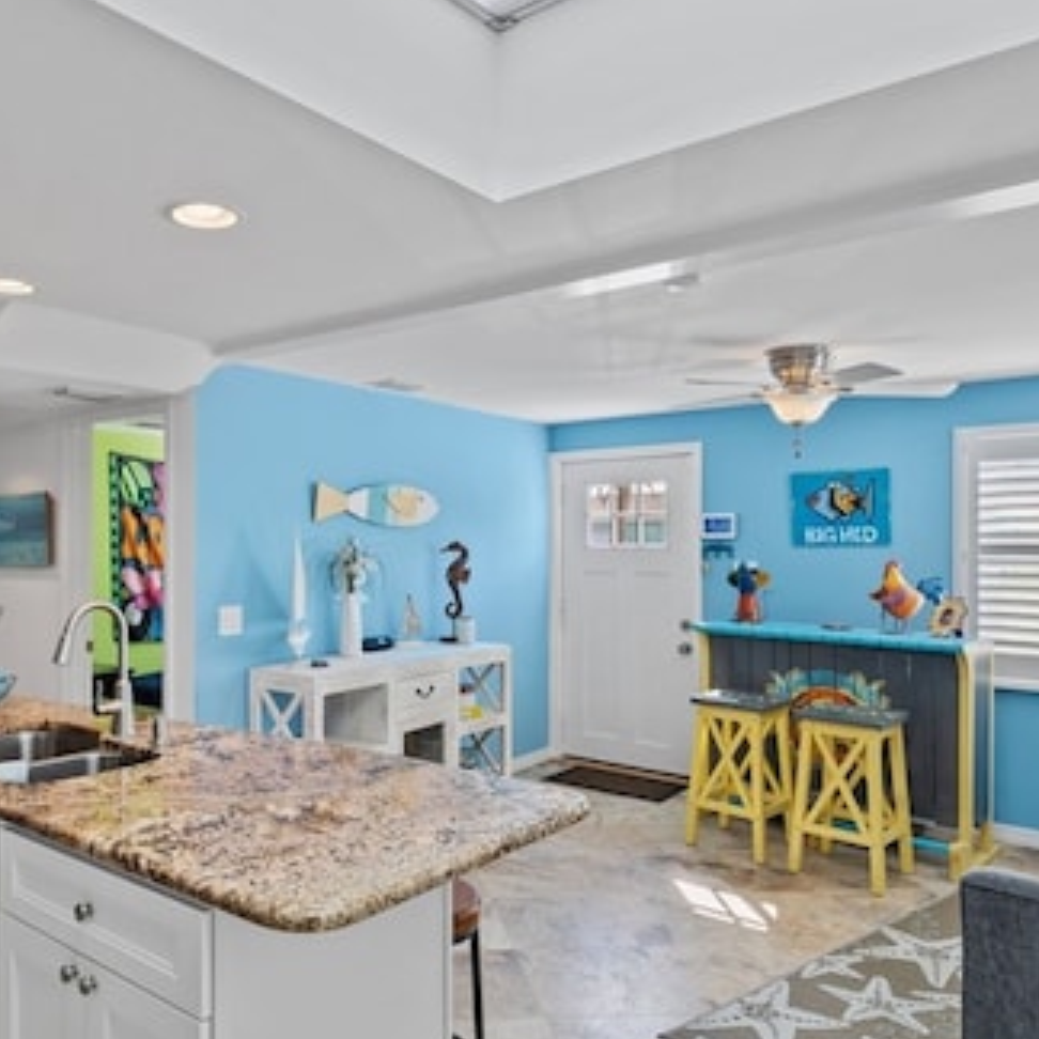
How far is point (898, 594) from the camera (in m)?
4.514
